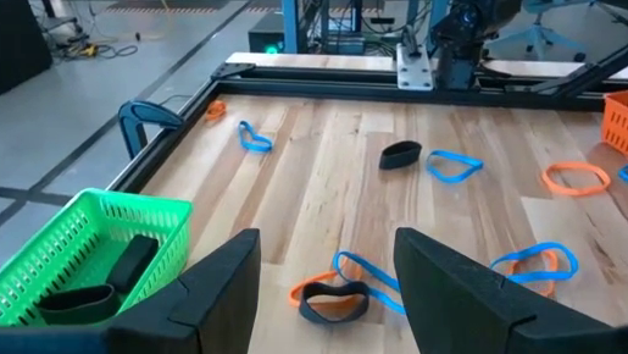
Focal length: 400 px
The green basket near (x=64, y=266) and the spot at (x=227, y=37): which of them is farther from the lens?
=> The spot at (x=227, y=37)
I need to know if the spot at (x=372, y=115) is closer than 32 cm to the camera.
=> No
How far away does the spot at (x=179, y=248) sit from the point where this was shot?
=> About 32.5 cm
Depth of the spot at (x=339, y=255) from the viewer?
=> About 33.1 cm
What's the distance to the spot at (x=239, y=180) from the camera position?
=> About 45.3 cm
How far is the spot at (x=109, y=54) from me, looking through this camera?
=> About 338.2 cm
